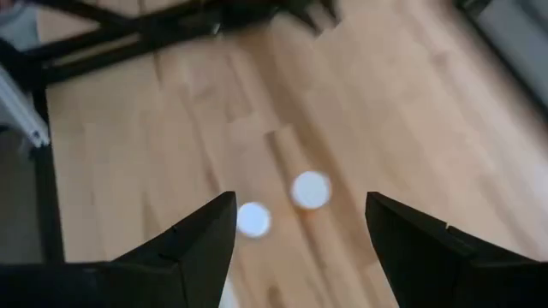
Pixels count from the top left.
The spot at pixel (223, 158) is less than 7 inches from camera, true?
No.
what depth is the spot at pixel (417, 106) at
Roughly 17.6 inches.
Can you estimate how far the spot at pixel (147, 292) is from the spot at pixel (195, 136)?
Roughly 16.0 inches.
